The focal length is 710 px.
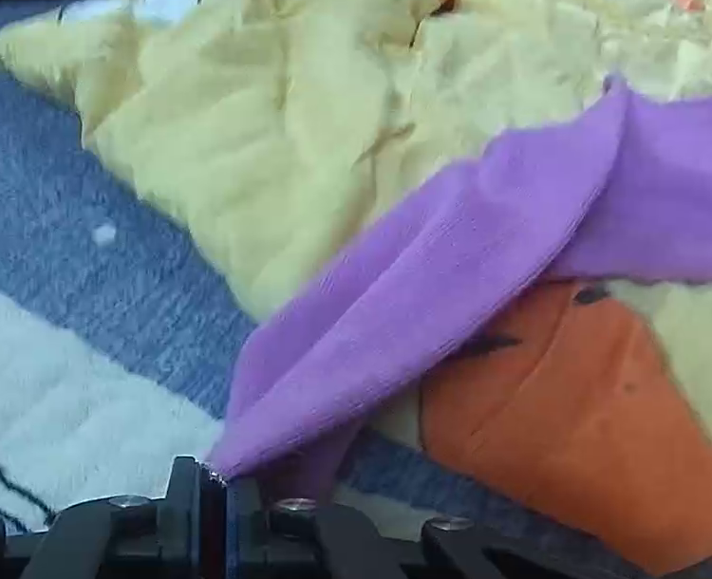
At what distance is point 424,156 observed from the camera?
25.9 cm

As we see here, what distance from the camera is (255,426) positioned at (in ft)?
0.507

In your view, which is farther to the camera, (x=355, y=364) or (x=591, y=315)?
(x=591, y=315)

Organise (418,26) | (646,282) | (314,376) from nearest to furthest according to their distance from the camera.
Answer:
(314,376), (646,282), (418,26)

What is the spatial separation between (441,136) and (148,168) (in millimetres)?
113

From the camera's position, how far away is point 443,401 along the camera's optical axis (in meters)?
0.194

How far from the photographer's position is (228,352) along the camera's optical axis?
0.728 ft

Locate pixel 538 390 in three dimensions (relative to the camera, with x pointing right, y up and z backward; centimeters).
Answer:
(5.1, -2.7, -19.2)

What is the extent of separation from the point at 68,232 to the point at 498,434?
171 millimetres

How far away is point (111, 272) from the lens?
0.784ft

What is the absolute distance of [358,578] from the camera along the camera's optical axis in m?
0.081

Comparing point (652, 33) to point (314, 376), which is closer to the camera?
point (314, 376)

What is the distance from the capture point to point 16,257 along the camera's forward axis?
23.5 cm

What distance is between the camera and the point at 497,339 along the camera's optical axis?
0.202 m

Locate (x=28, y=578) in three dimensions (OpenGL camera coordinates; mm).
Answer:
(-37, -34, -72)

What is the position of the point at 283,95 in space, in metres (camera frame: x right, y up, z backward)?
(-0.028, 0.080, -0.284)

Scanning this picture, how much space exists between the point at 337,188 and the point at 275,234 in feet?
0.091

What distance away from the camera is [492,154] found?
0.794 ft

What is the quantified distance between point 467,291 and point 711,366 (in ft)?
0.301

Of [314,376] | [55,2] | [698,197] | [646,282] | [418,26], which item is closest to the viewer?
[314,376]

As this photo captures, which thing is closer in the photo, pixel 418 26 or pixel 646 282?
pixel 646 282

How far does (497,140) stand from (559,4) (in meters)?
0.264

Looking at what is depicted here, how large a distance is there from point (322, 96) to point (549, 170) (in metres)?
0.101
